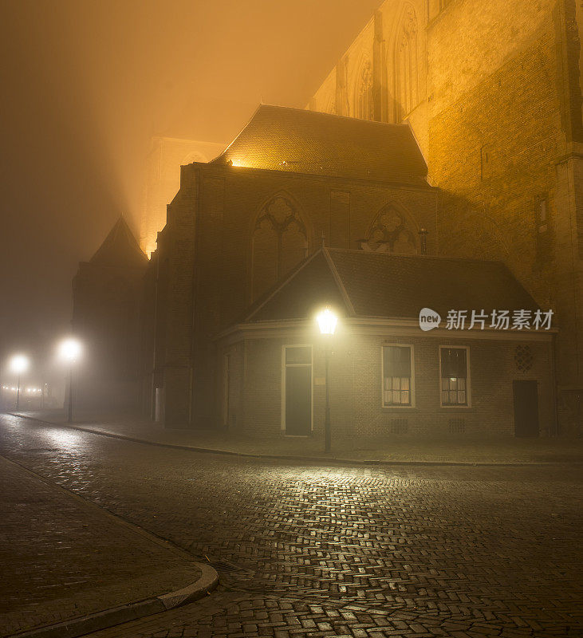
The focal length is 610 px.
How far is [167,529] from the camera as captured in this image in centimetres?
693

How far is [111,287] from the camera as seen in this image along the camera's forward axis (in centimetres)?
4028

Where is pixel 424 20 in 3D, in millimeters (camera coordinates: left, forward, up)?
(-6565, 30219, 14722)

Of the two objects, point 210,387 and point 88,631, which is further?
point 210,387

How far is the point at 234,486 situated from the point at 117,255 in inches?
1350

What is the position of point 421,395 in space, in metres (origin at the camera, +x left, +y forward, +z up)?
(-3.87, 18.27, -2.27)

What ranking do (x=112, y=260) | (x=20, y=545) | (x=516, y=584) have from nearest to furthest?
(x=516, y=584), (x=20, y=545), (x=112, y=260)

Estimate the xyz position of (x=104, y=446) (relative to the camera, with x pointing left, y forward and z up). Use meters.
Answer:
(4.99, 16.41, -3.43)

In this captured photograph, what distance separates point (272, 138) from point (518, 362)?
49.8ft

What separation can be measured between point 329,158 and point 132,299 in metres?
18.3

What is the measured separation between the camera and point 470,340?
1919 cm

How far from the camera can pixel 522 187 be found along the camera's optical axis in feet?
73.3

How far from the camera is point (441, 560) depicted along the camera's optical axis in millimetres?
5727

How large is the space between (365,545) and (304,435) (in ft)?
39.9

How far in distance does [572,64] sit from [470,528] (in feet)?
63.9

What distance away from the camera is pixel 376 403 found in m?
17.8

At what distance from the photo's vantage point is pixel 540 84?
2189 centimetres

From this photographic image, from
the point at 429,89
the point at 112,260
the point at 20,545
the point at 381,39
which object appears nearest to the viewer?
the point at 20,545

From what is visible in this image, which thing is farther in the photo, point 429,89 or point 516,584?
point 429,89

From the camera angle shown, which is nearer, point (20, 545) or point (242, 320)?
point (20, 545)

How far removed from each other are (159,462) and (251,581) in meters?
8.50

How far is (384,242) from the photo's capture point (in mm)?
27016

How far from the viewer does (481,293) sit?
21281 mm
